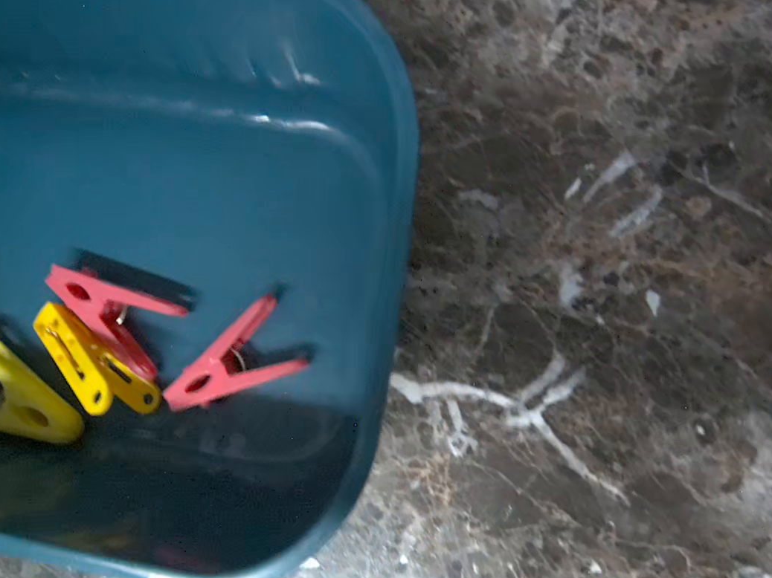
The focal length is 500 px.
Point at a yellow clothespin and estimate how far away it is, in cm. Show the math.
Location: (98, 377)
Edge pixels: (34, 323), (137, 412)
Apparent size = sqrt((137 - 34)^2 + (412 - 323)^2) = 136 px
True size: about 5.3 cm
Depth = focal length * true size / apparent size = 500 * 5.3 / 136 = 19.5 cm
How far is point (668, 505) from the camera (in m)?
0.188
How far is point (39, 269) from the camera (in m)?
0.212
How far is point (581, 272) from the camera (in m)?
0.192
